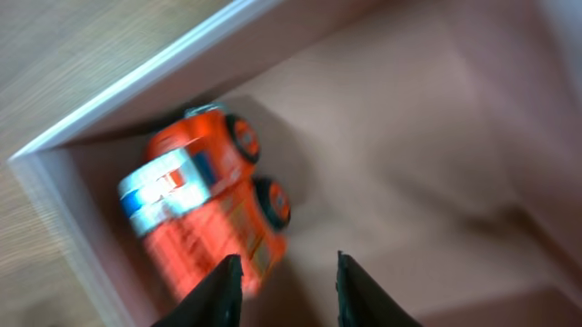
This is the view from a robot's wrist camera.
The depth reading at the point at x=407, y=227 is 18.7 cm.
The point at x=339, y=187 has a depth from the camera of 19.1 cm.
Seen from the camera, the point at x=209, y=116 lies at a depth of 16.0 cm.
